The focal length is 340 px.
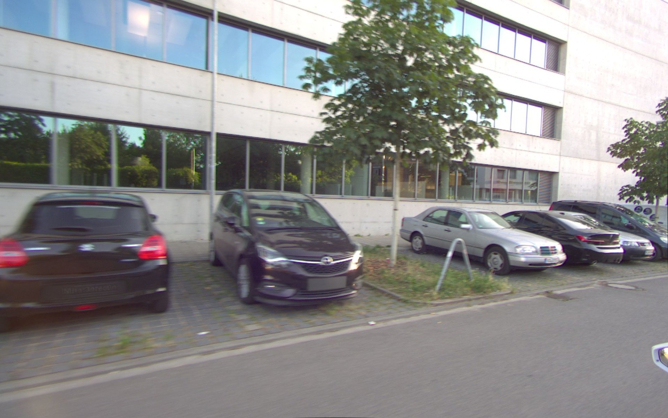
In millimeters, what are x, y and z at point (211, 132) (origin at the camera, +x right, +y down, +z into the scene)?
(-3711, -2248, 10148)

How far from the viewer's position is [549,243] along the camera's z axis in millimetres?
7667

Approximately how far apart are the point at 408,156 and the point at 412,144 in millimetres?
737

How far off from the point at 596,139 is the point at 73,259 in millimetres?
25970

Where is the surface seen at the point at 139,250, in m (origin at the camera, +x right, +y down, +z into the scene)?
(-2.29, 0.44, 3.98)

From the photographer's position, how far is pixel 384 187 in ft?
140

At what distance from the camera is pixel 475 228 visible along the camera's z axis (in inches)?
332

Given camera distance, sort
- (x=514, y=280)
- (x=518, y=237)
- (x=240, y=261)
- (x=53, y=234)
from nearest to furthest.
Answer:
1. (x=53, y=234)
2. (x=240, y=261)
3. (x=514, y=280)
4. (x=518, y=237)

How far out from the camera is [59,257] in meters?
3.59

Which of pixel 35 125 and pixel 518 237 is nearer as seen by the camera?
pixel 518 237

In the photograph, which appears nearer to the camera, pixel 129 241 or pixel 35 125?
pixel 129 241

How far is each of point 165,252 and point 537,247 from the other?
736cm

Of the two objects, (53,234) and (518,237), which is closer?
(53,234)

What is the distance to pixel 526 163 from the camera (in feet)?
59.9

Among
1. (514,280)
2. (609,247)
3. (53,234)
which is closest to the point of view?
(53,234)

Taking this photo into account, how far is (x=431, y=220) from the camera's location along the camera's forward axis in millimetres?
10415

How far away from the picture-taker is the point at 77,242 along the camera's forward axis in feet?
11.9

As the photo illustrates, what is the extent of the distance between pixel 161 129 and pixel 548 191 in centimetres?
1994

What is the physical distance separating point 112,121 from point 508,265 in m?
10.7

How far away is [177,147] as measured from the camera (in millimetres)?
48273

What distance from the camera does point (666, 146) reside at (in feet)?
40.6

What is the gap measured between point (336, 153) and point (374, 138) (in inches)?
51.3

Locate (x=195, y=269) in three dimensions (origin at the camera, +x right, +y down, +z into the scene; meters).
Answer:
(-2.86, 1.11, 6.92)
